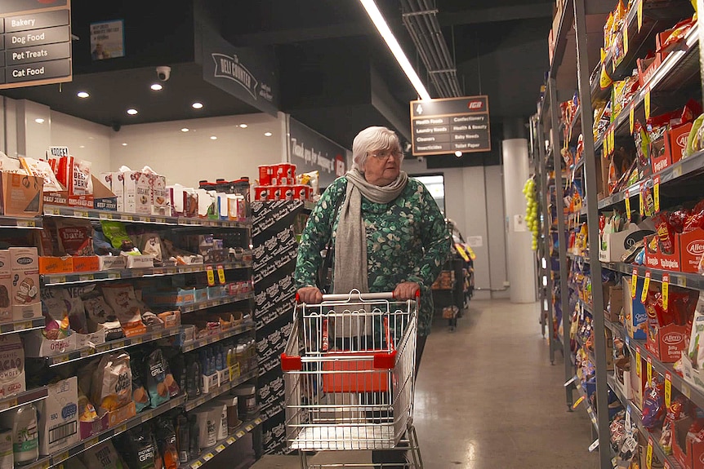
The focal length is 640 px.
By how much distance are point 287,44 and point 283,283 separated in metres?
4.92

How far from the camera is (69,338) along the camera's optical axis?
2834 mm

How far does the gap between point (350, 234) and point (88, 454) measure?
1.66 meters

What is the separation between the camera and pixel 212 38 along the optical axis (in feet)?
21.1

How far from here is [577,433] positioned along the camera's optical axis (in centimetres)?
461

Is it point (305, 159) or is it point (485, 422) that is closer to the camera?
point (485, 422)

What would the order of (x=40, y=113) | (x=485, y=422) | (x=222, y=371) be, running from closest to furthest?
(x=222, y=371) → (x=485, y=422) → (x=40, y=113)

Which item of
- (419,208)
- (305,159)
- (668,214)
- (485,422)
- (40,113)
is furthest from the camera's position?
(305,159)

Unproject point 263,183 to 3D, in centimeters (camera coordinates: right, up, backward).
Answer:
(-70, 40, -508)

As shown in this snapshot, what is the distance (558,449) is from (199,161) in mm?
5515

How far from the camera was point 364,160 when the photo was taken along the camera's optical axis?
315 centimetres

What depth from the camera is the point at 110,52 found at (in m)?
6.17

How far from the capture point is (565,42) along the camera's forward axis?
4246 millimetres

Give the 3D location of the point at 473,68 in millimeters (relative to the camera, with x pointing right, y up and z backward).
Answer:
(2079, 2856, -11031)

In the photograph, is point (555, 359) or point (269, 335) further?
point (555, 359)

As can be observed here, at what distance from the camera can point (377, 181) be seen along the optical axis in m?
3.13

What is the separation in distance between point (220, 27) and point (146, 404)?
14.9 feet

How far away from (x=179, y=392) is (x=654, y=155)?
9.09ft

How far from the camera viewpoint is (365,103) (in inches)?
340

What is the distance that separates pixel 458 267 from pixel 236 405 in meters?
6.82

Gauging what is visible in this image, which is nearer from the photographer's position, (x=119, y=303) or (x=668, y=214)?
(x=668, y=214)

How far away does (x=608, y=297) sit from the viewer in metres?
3.44

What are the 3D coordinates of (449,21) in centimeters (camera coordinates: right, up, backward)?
(114, 249, -752)
